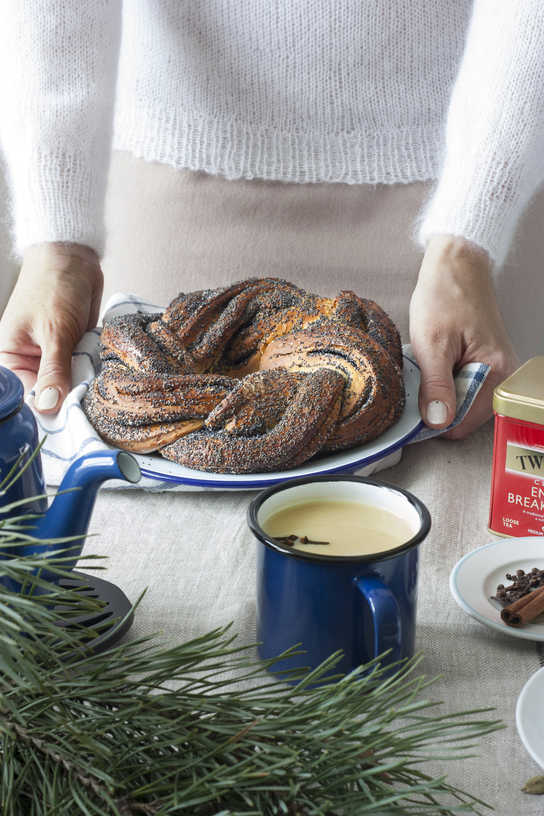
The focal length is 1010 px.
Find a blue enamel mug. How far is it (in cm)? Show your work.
Location: (337, 582)
Edge pixels: (333, 672), (350, 476)
Apparent size = sqrt((350 - 333)^2 + (672 - 476)^2) = 197 px
Actual size: about 10.2 cm
Distance from the camera = focal length * actual size / apparent size = 1010 * 10.2 / 197 = 52.3 cm
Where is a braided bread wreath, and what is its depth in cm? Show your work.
Location: (249, 378)
Edge pixels: (87, 393), (400, 365)
Apparent size = sqrt((400 - 87)^2 + (393 - 365)^2) = 314 px
Actual size: about 23.9 cm
Distance from the camera = focal length * actual size / apparent size = 1010 * 23.9 / 314 = 76.9 cm
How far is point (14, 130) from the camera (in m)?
0.966
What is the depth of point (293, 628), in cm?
52.8
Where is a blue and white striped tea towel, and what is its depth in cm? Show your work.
Location: (86, 437)
Edge pixels: (30, 405), (477, 391)
Apparent size = sqrt((477 - 30)^2 + (405 - 391)^2) = 447 px
Actual size: about 34.5 cm
Distance from the camera = focal length * actual size / apparent size = 1010 * 34.5 / 447 = 78.0 cm
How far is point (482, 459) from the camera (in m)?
0.777
